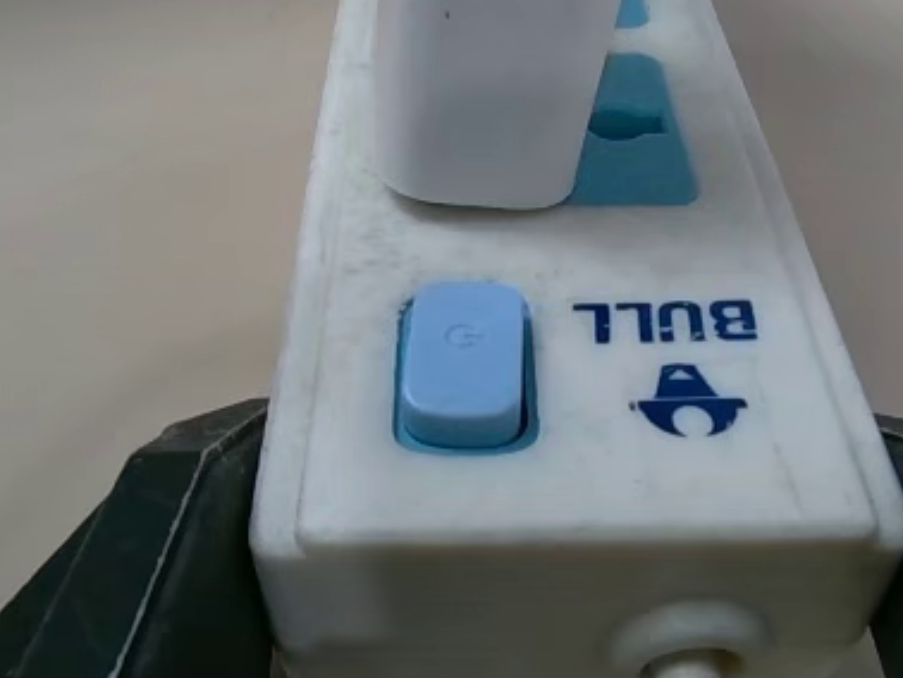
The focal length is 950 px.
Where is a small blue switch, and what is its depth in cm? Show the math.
Pixel: (462, 333)
Edge pixels: (403, 363), (522, 367)
Size in pixels = √((522 - 403)² + (367 - 363)²) = 119 px
True size ≈ 1.0 cm
Depth = focal length × true size / size in pixels = 950 × 1.0 / 119 = 8.0 cm
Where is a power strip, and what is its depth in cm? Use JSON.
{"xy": [569, 466], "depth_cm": 7.7}
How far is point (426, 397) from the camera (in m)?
0.077
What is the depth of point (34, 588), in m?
0.064
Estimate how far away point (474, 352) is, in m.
0.081
